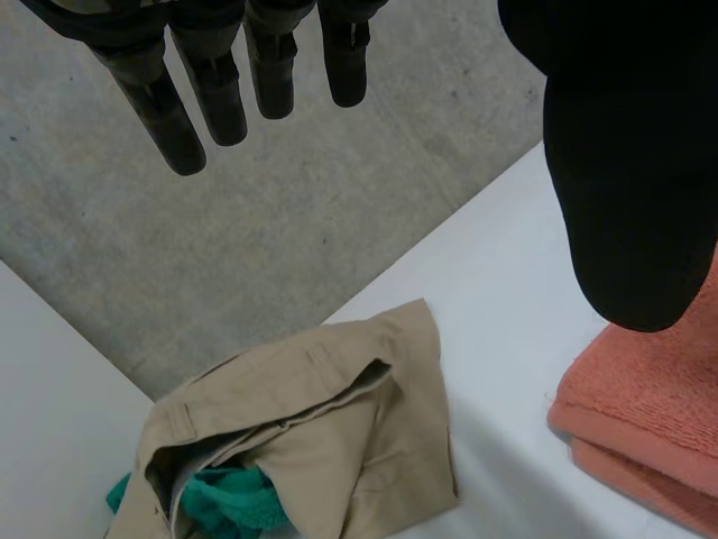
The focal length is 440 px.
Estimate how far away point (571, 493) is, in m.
0.226
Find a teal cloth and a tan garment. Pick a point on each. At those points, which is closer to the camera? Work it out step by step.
Teal cloth: pixel (213, 499), depth ≈ 28.1 cm
Tan garment: pixel (313, 438), depth ≈ 32.8 cm
Comparison: 28.1 < 32.8
Closer to the camera: teal cloth
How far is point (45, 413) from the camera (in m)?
0.477
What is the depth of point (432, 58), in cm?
68.0
